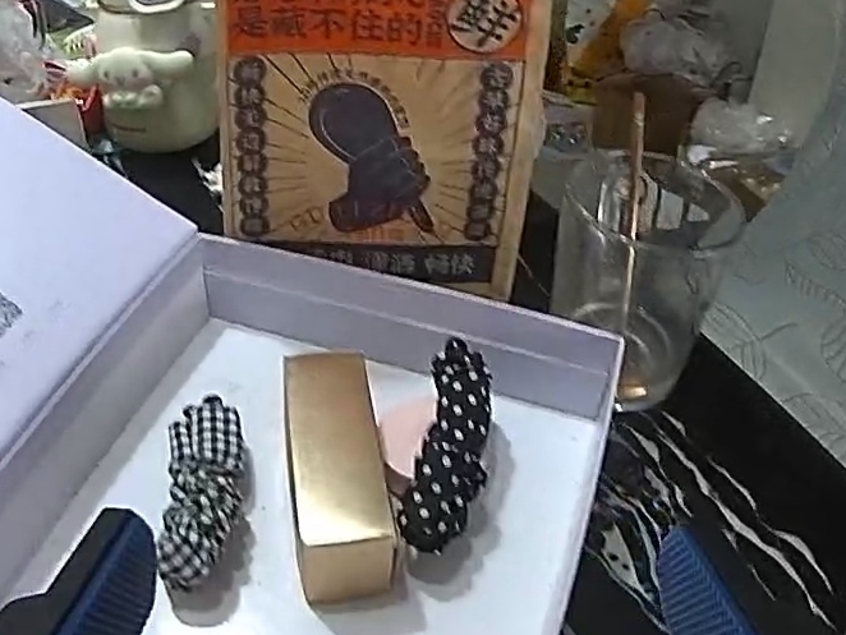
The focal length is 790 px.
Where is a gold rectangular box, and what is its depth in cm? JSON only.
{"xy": [329, 417], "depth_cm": 31.6}
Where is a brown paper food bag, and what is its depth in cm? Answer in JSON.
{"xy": [386, 19], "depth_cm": 32.8}
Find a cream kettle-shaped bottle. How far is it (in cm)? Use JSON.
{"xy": [151, 65], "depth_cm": 48.6}
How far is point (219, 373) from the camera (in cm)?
39.4
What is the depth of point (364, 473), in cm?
29.6
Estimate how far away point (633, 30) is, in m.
1.896
